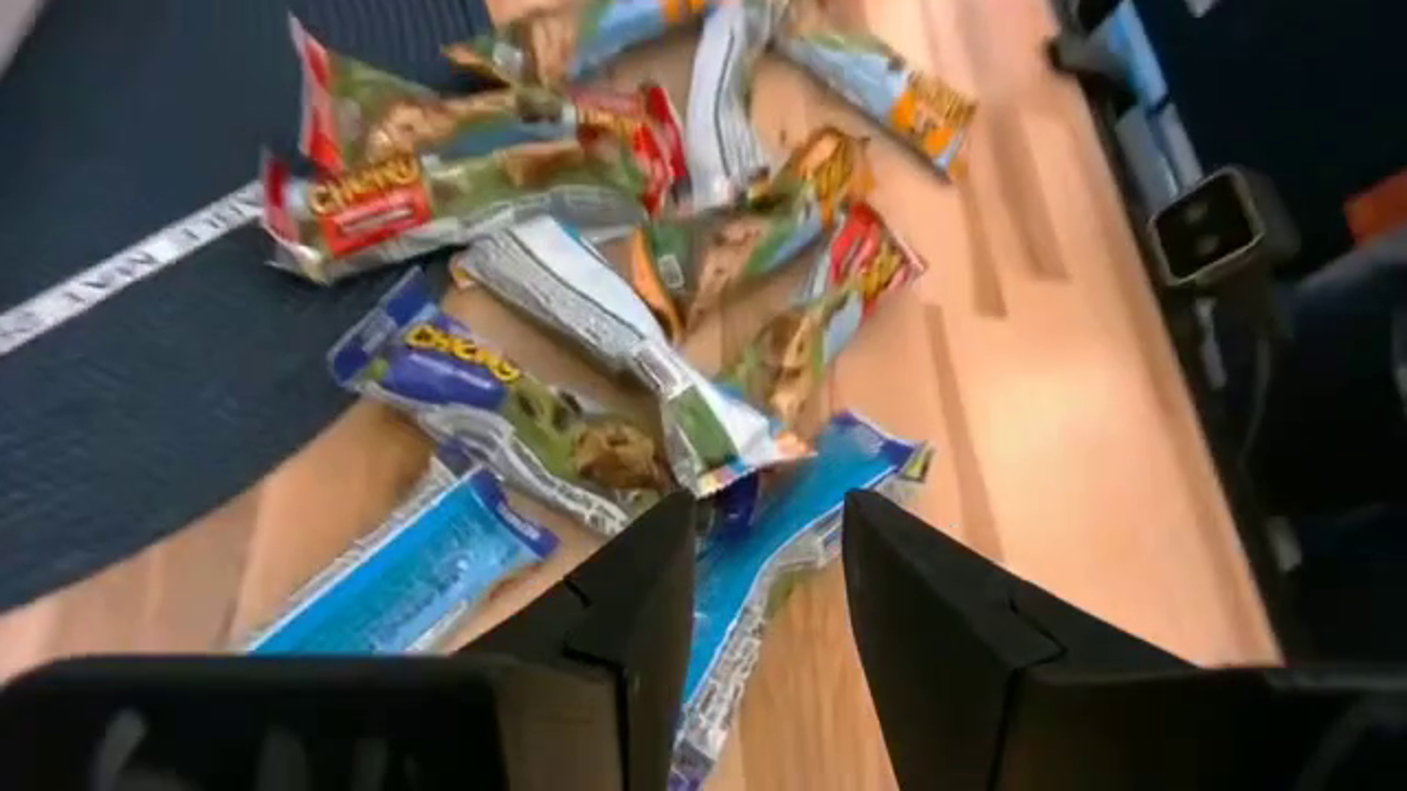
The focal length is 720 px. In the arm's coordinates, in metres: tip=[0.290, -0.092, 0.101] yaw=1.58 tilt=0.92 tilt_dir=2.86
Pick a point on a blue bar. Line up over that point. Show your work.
Blue bar: at (781, 517)
Where the gripper would land: (611, 650)
Error right in the picture ~ 0.042 m
Error up in the picture ~ 0.035 m
Picture right, in the arm's axes = (cos(yaw), sin(yaw)) = (cos(1.58), sin(1.58)) = (-0.009, 1.000)
Picture up, in the arm's axes = (-sin(yaw), cos(yaw)) = (-1.000, -0.009)
Move = error right * picture right + error up * picture up = 0.042 * (-0.009, 1.000) + 0.035 * (-1.000, -0.009) = (-0.035, 0.042) m
Target = tip + move = (0.290, -0.092) + (-0.035, 0.042) = (0.255, -0.050) m
Distance to move = sqrt((-0.035)**2 + 0.042**2) = 0.055 m
Lined up already (within 0.02 m)? 0.055 >= 0.02, so no
